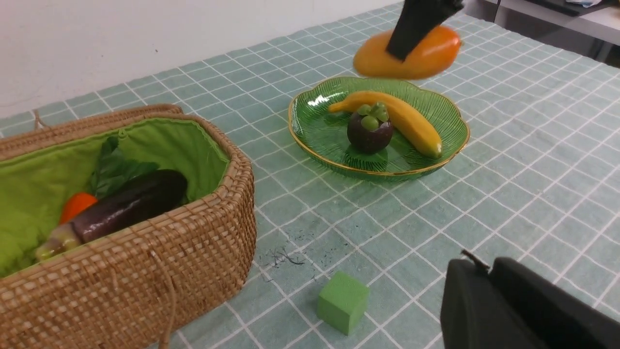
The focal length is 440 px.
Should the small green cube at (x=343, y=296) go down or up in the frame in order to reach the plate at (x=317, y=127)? Up
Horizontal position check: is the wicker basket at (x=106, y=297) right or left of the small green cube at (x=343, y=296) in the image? Left
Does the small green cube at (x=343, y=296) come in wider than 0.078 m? No
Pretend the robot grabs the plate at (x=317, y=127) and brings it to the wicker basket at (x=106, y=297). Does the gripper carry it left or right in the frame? Left
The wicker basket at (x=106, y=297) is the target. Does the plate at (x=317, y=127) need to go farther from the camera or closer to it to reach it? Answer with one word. Closer
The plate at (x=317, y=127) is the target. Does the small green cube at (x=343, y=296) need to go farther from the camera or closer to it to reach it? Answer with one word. Farther
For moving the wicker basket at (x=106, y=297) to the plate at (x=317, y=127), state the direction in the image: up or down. Up
